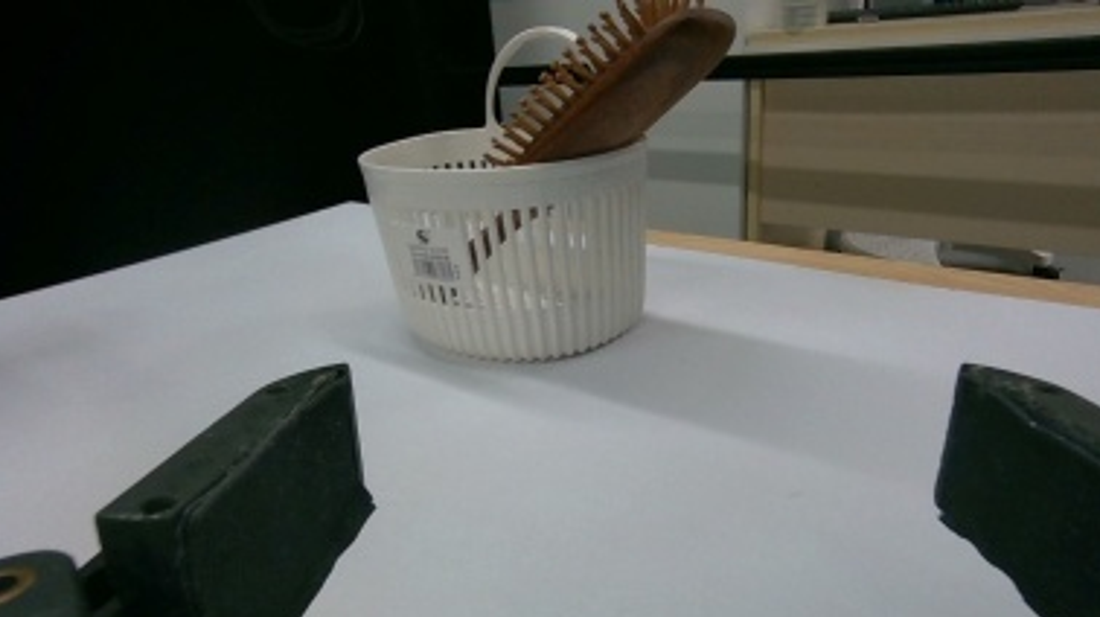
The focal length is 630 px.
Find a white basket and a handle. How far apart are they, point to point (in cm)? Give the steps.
White basket: at (513, 240), depth: about 29.3 cm
Handle: at (545, 33), depth: about 34.7 cm
Difference across the image: about 12.4 cm
Depth difference = 34.7 - 29.3 = 5.4 cm
Straight-line distance = sqrt(difference across the image^2 + depth difference^2) = sqrt(12.4^2 + 5.4^2) = 13.5 cm
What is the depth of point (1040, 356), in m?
0.291
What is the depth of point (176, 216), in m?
1.317
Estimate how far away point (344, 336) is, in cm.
37.8
